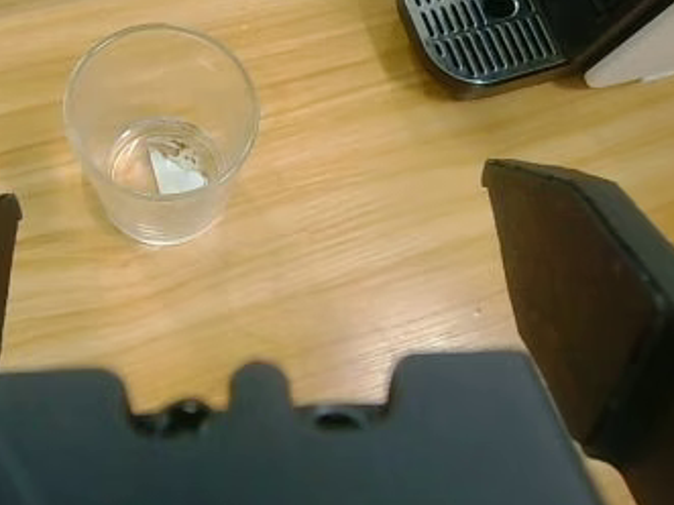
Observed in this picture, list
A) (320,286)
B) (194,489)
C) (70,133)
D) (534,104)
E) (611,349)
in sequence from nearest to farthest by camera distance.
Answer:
1. (194,489)
2. (611,349)
3. (70,133)
4. (320,286)
5. (534,104)

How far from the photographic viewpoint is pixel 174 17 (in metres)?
0.315

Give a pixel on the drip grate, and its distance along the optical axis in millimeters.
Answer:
(483, 23), 334 millimeters

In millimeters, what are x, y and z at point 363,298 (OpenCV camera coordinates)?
(13, 23, 308)

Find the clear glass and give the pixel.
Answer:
(161, 131)

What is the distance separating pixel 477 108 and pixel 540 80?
36 mm

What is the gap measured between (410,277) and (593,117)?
151mm

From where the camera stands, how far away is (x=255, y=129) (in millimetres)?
231

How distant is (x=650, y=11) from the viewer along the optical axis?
0.980 feet

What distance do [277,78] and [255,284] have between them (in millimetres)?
114

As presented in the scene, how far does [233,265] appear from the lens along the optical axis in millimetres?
293

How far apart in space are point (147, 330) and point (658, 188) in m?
0.293

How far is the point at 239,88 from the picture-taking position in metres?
0.237

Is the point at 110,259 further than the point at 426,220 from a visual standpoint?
No

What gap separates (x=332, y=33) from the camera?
33.9 centimetres

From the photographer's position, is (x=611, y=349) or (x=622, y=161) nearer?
(x=611, y=349)

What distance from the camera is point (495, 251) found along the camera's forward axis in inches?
13.13

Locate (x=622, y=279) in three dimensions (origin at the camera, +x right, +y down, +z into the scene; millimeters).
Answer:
(37, 4, 87)

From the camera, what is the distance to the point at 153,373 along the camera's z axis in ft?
0.890
